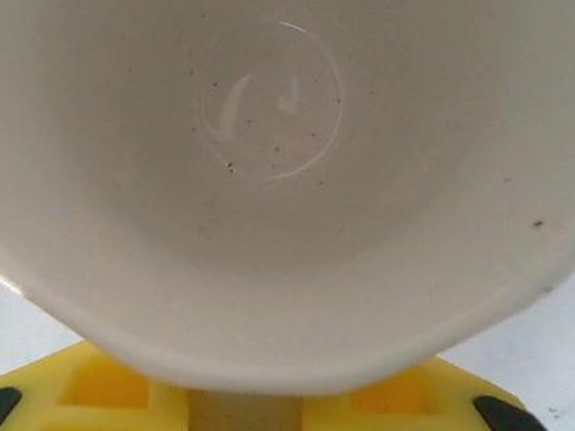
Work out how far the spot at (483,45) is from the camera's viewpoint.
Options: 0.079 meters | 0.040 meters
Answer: 0.079 meters
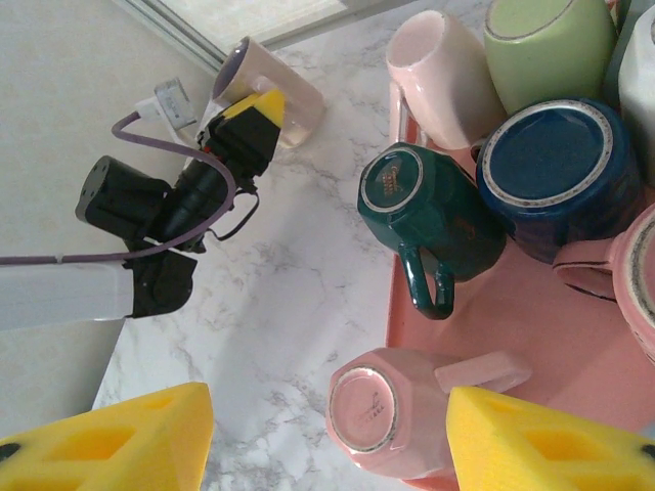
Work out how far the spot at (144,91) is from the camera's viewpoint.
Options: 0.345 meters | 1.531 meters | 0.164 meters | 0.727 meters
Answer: 0.727 meters
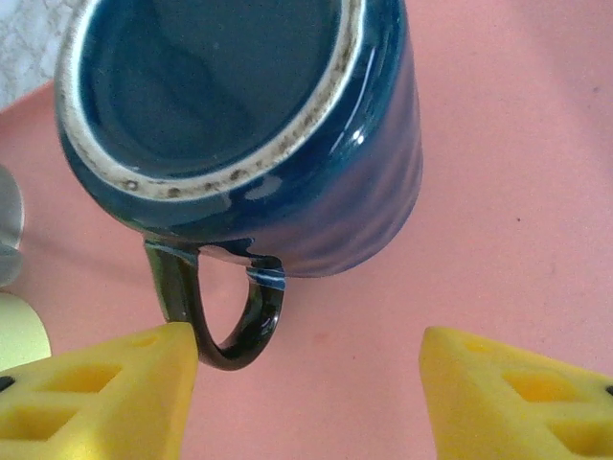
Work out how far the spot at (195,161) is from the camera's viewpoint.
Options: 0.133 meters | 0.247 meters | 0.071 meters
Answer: 0.071 meters
